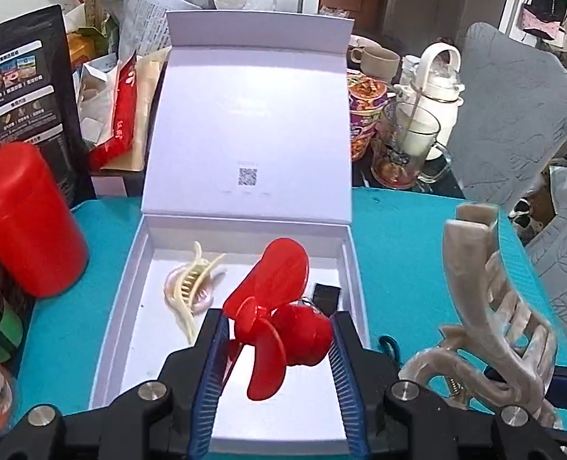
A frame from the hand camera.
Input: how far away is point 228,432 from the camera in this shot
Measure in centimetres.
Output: approximately 28.5cm
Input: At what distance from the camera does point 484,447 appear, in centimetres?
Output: approximately 6.3cm
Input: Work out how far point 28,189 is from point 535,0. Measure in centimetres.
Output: approximately 206.2cm
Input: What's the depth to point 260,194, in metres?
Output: approximately 0.386m
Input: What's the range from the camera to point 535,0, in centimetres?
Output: approximately 124.7cm
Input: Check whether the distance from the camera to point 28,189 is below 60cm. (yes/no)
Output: yes
